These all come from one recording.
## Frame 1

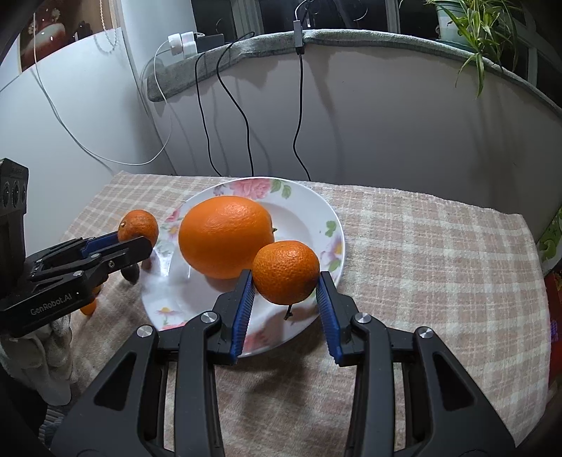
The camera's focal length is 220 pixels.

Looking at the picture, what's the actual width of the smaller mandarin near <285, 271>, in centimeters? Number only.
3.5

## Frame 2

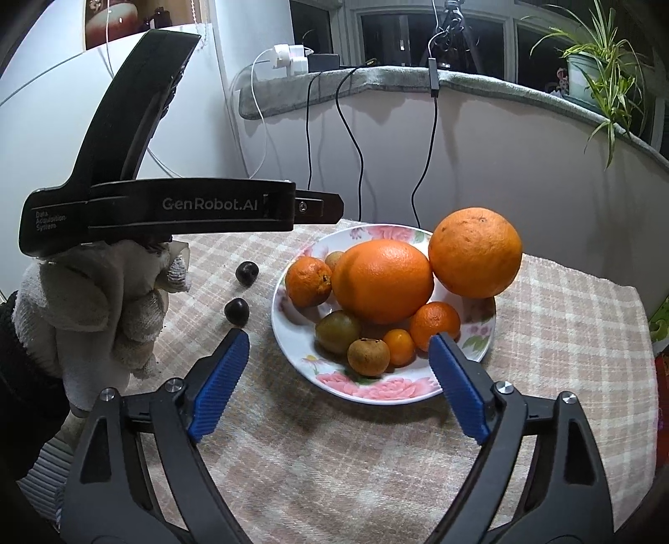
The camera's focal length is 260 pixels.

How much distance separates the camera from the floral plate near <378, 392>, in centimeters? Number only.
14.1

